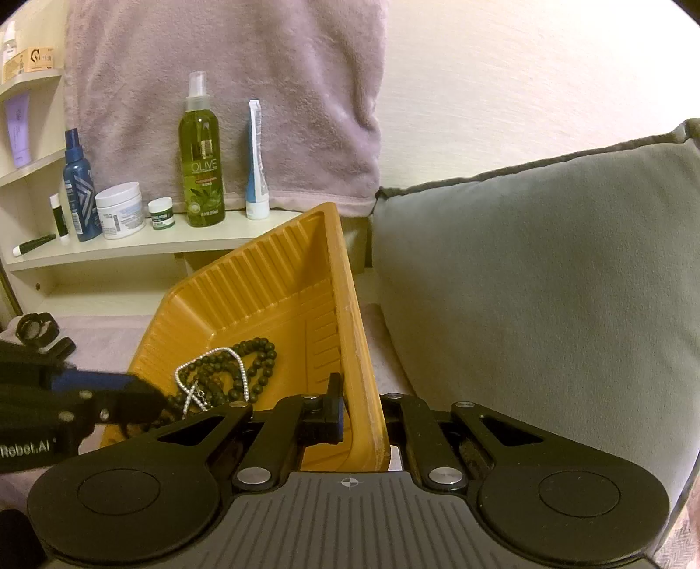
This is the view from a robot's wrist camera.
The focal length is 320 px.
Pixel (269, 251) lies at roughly 31.2 centimeters from the camera.
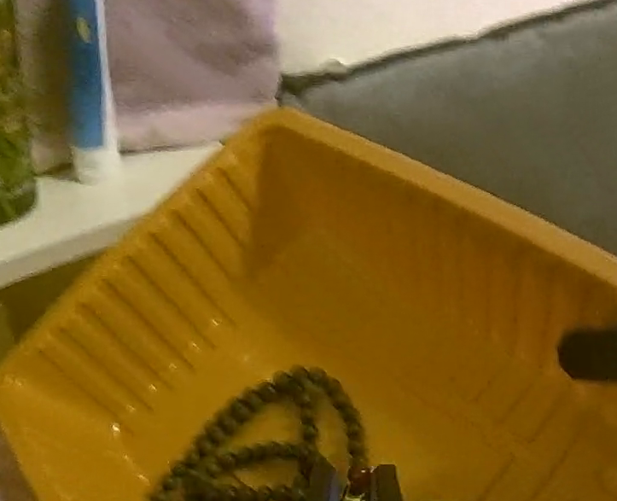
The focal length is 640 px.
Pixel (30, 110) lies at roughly 33.9 centimeters from the camera.
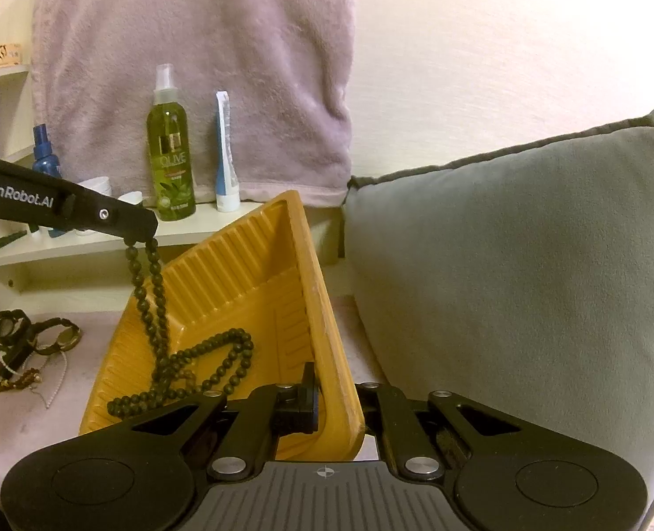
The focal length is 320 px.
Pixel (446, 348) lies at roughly 21.3 centimeters from the camera.
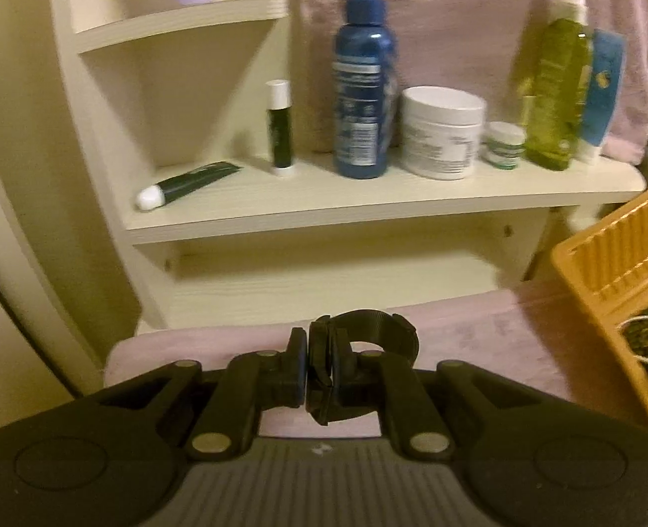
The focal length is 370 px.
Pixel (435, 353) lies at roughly 25.6 centimeters from the camera.
